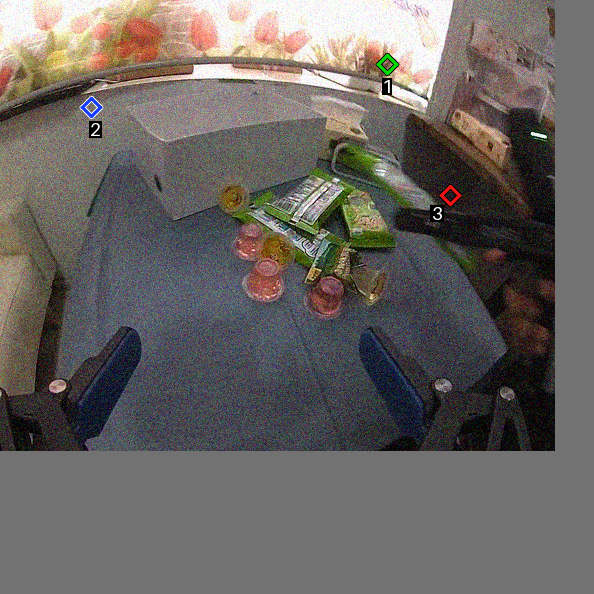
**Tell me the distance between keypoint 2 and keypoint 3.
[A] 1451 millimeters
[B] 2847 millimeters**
A

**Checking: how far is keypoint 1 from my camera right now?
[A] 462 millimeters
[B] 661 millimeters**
B

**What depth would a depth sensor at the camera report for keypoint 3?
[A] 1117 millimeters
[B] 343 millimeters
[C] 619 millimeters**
A

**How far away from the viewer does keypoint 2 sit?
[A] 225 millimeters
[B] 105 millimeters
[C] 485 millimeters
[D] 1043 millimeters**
C

